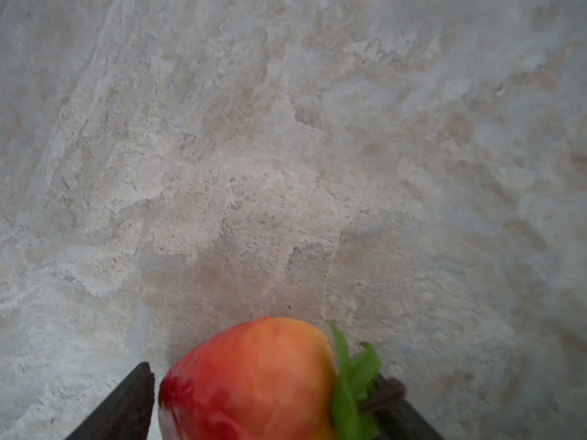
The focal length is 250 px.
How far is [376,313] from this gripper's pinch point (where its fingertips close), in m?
0.051

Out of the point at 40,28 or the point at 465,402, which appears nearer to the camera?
the point at 465,402

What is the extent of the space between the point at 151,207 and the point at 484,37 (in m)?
0.172

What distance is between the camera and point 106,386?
0.102 meters

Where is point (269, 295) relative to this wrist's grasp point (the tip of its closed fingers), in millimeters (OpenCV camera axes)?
(0, -22, 16)

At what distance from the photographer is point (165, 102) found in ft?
0.403

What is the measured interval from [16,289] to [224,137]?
0.422ft

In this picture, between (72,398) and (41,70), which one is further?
(41,70)

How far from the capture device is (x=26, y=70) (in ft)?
0.417

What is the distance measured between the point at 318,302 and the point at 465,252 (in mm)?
64

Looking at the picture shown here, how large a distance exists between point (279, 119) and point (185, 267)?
8.0 centimetres

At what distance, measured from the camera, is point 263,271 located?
0.362 ft

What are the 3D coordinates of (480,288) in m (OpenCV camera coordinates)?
(0.075, 0.026, 0.110)

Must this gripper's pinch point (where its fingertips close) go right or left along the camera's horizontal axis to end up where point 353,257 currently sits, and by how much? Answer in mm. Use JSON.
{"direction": "right", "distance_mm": 37}

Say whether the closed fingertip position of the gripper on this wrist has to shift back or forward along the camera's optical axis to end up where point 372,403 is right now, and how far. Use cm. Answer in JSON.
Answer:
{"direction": "back", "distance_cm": 1.7}

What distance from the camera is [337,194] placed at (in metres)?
0.116

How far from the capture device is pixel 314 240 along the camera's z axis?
113 millimetres

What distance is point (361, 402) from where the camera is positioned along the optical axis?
7.7 centimetres

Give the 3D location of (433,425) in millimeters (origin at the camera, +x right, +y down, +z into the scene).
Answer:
(54, 75, 102)

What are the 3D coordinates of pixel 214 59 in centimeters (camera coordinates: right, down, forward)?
(-4.2, -7.8, 12.6)

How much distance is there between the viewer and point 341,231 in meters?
0.113

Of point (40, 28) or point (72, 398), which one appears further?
point (40, 28)

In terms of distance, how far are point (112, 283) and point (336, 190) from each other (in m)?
0.115

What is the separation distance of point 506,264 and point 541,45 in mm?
93

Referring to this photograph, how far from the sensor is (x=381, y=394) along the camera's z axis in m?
0.077
